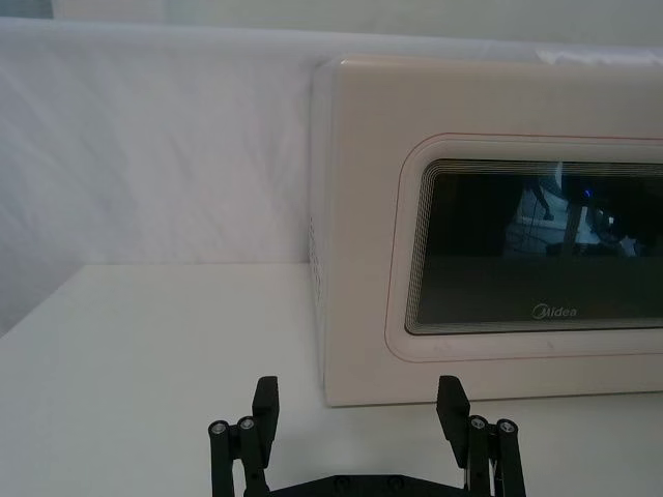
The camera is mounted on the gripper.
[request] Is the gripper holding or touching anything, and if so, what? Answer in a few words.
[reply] Nothing; its jaws are open and empty.
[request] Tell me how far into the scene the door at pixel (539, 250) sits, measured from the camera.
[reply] 27.6 cm
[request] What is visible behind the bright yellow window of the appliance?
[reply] The appliance's window is dark, not bright yellow, and mostly shows reflections of the room.
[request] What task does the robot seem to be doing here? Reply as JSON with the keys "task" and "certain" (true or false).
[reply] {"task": "possibly approaching a kitchen appliance to use it", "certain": false}
